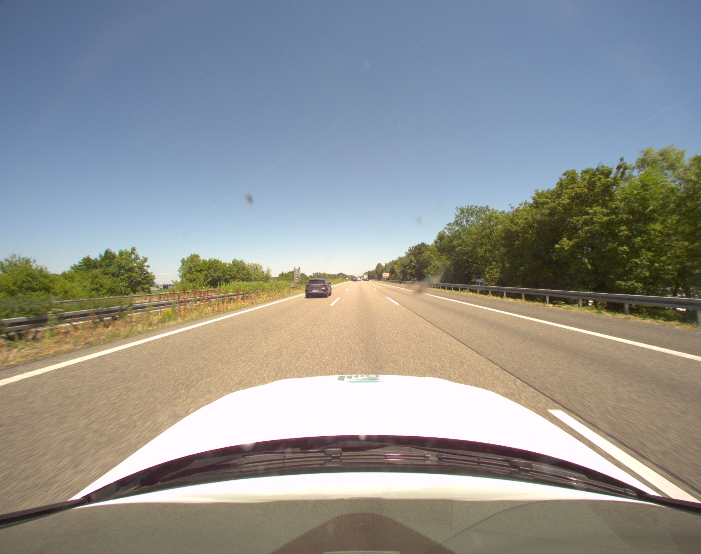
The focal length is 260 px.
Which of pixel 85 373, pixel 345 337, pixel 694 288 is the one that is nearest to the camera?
pixel 85 373

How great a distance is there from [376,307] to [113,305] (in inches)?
399

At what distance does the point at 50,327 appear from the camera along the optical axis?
21.7 ft

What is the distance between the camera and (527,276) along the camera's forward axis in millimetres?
20742

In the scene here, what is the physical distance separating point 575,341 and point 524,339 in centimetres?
103

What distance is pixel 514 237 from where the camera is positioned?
70.8 ft

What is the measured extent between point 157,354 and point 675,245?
20721 millimetres

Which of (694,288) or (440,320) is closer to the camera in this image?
(440,320)

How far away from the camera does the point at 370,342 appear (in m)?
6.19

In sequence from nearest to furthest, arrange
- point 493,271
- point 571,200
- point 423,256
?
1. point 571,200
2. point 493,271
3. point 423,256

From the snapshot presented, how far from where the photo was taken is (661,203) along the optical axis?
34.6 ft

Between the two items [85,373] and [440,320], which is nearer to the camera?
[85,373]

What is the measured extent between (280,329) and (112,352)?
3.70 meters

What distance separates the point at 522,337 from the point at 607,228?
1472 centimetres

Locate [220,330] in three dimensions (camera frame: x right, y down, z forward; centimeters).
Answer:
(-411, 164, 797)

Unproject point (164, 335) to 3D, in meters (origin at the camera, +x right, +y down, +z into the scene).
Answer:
(-5.37, 1.66, 7.37)

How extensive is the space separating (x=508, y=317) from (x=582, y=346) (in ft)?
13.3

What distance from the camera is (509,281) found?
2285cm

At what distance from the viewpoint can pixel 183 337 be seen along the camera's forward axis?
7.02 metres

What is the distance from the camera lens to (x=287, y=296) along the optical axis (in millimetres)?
22963

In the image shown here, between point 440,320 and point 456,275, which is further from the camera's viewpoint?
point 456,275

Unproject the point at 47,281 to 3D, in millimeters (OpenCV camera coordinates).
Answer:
(-31290, 583, 26624)

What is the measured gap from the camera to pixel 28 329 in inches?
252
